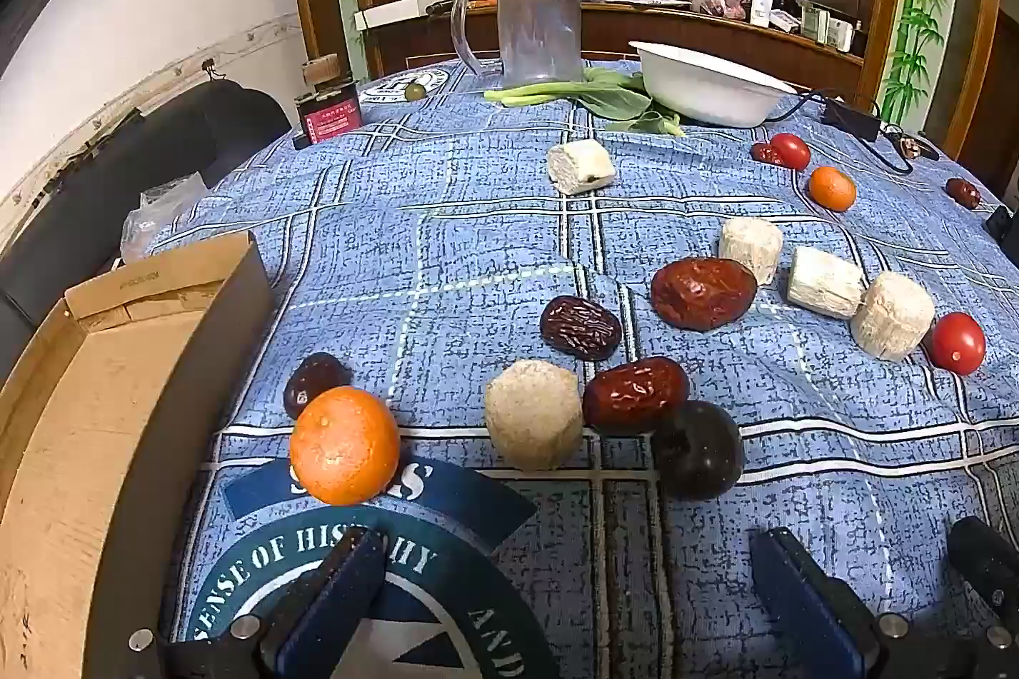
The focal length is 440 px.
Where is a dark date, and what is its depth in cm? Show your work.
Position in the image: (580, 329)
Edges: (542, 313), (618, 343)
Size in the image = sqrt((618 - 542)^2 + (343 - 313)^2) = 82 px
Actual size: about 2.7 cm
Distance from the camera = focal length * actual size / size in the image = 440 * 2.7 / 82 = 14.5 cm
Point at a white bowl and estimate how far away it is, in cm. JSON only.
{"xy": [704, 87], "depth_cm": 26.4}
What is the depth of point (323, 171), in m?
0.225
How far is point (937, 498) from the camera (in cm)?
11.4
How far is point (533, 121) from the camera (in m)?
0.299
